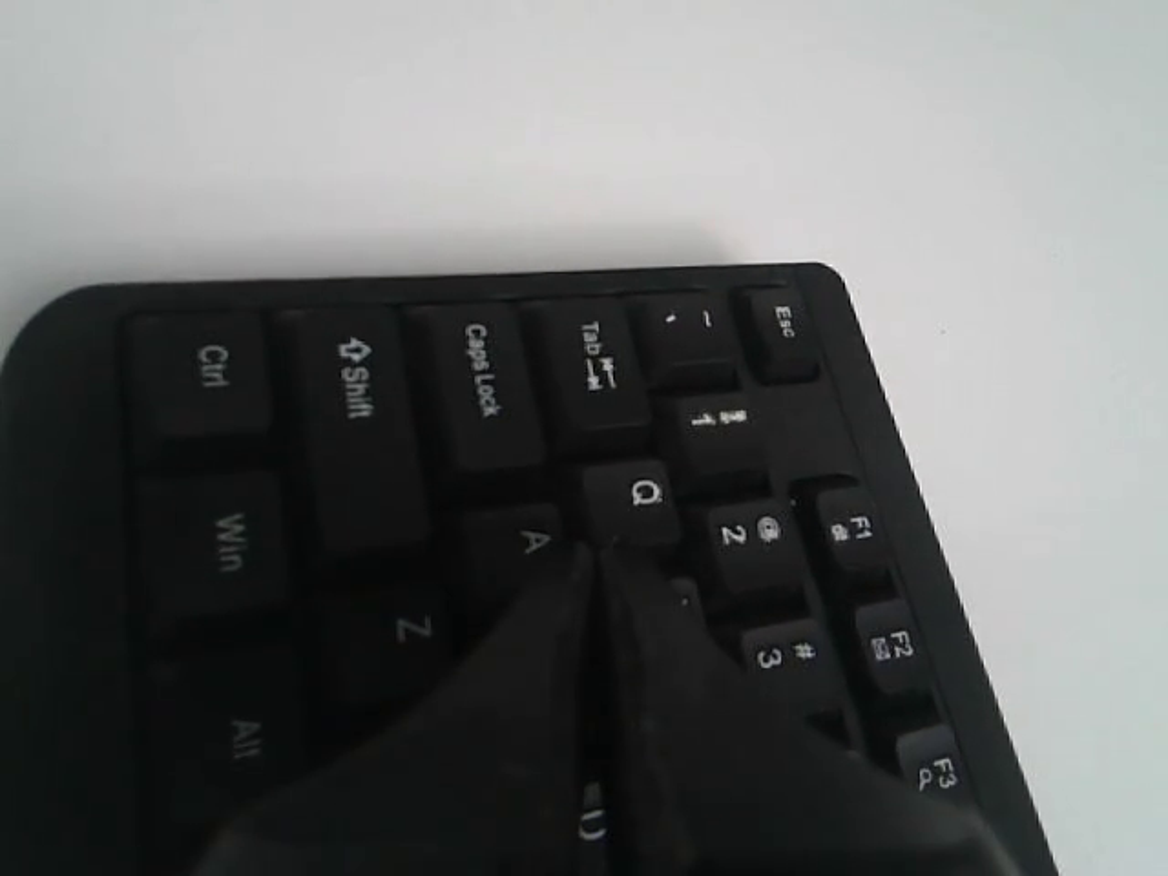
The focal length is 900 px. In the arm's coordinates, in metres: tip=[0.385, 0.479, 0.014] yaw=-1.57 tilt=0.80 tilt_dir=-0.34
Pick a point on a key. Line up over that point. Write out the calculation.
Key: pixel (531, 542)
Going straight down, the gripper lands at: (533, 672)
Offset right in the image ≈ -0.007 m
Offset up in the image ≈ 0.016 m
Image right, in the arm's axes = (cos(yaw), sin(yaw)) = (cos(-1.57), sin(-1.57)) = (0.001, -1.000)
Image up, in the arm's axes = (-sin(yaw), cos(yaw)) = (1.000, 0.001)
Move = offset right · image right + offset up · image up = -0.007 · (0.001, -1.000) + 0.016 · (1.000, 0.001) = (0.016, 0.007) m
Target = tip + move = (0.385, 0.479) + (0.016, 0.007) = (0.401, 0.486) m
Length of the move = √(0.016² + 0.007²) = 0.017 m
Lined up to begin with (within 0.02 m)? 0.017 < 0.02, so yes
